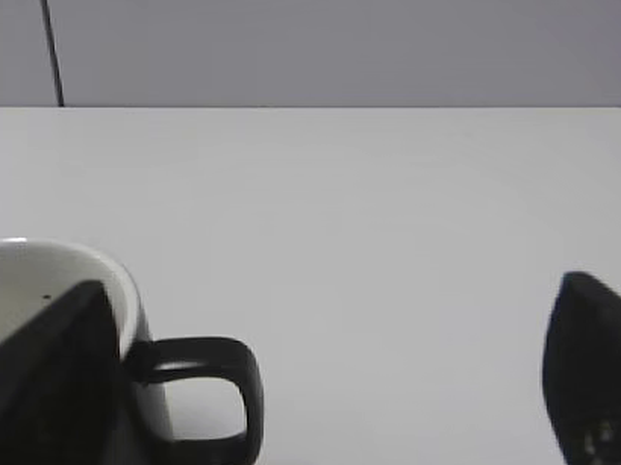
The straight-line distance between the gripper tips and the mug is 5.0 centimeters.
